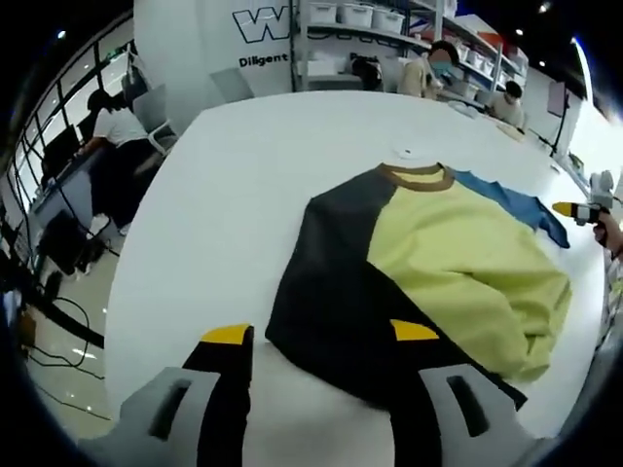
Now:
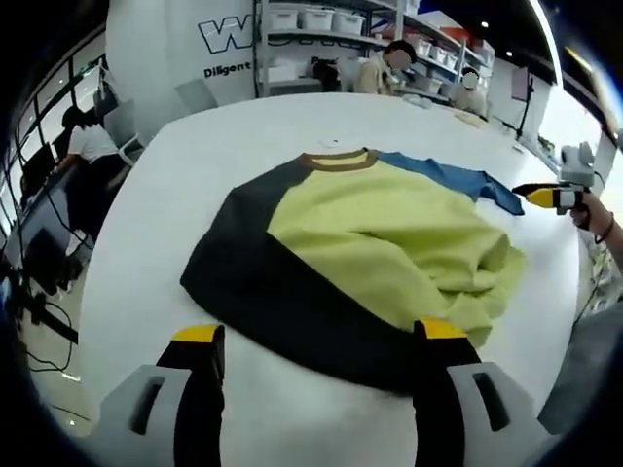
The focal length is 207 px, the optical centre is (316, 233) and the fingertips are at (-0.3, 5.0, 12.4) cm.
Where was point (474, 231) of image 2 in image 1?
[548, 275]
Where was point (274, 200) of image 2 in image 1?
[370, 222]
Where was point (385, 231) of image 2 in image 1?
[482, 271]
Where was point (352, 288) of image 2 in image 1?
[459, 335]
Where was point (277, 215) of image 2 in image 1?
[375, 241]
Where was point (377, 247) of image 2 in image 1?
[481, 292]
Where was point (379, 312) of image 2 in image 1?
[478, 359]
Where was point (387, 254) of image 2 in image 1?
[492, 300]
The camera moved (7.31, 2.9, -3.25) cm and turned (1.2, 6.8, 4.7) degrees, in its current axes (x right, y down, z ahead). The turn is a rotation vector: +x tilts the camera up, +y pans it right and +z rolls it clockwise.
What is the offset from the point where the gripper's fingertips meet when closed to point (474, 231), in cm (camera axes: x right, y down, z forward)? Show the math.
Match in image 1: (548, 275)
Lens distortion: too large to triangulate
Depth: about 16.1 cm
Right of the camera: about 15.7 cm
Down from the camera: about -0.3 cm
Offset = (right, down, depth) - fingertips = (15.7, -0.3, 16.1) - (-0.3, 5.0, 12.4) = (16.0, -5.3, 3.7) cm
Would closing now pinch that exact spot? no
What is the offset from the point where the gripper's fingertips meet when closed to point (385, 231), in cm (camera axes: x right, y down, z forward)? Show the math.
Match in image 1: (482, 271)
Lens distortion: too large to triangulate
Depth: about 19.1 cm
Right of the camera: about 6.7 cm
Down from the camera: about -0.3 cm
Offset = (right, down, depth) - fingertips = (6.7, -0.3, 19.1) - (-0.3, 5.0, 12.4) = (7.0, -5.3, 6.7) cm
Would closing now pinch that exact spot? no
